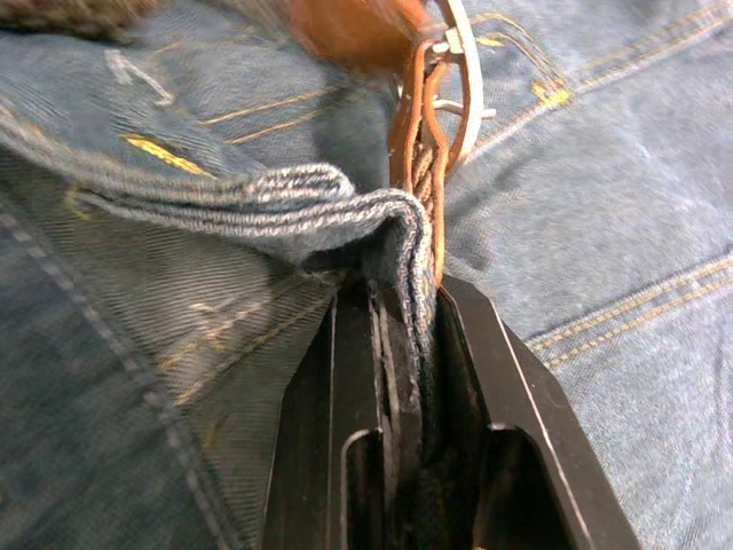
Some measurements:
Tell me how far into the scene point <230, 130> sits, measured from the camera. I need it in m. No need to be exact.
0.12 meters.
please estimate depth for point <128, 242>
I need it in m. No need to be exact.
0.10 meters.
Tell me how far into the scene point <657, 268> sits, measured from the camera. I need it in m. No need to be exact.
0.15 meters.
